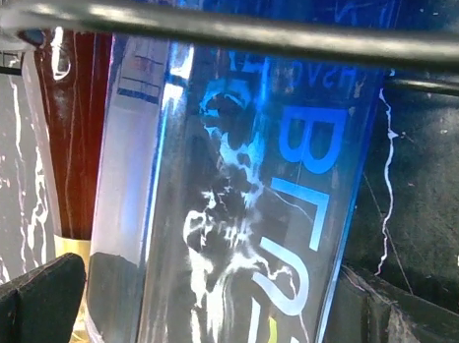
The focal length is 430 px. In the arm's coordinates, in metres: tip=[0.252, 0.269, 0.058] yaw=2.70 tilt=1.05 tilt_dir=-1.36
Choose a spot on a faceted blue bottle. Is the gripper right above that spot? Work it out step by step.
Faceted blue bottle: at (237, 126)
Where the gripper would land: (199, 264)
Error right in the image: about 0.022 m
Error up in the image: about 0.046 m
Image right, in the arm's axes = (cos(yaw), sin(yaw)) = (cos(2.70), sin(2.70)) = (-0.904, 0.427)
Image up, in the arm's axes = (-sin(yaw), cos(yaw)) = (-0.427, -0.904)
Move = error right * image right + error up * image up = 0.022 * (-0.904, 0.427) + 0.046 * (-0.427, -0.904) = (-0.040, -0.032) m
Goal = tip + move = (0.252, 0.269) + (-0.040, -0.032) = (0.212, 0.237) m
Length of the move = sqrt((-0.040)^2 + (-0.032)^2) = 0.051 m
Lined up (within 0.02 m)? 0.051 >= 0.02, so no
